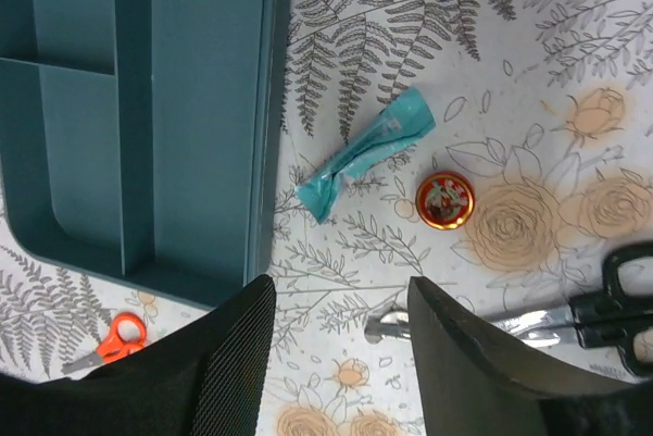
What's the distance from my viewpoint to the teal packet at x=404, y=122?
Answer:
About 20.3 centimetres
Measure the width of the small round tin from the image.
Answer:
About 2.5 centimetres
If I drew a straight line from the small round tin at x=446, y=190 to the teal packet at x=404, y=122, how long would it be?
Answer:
About 3.5 centimetres
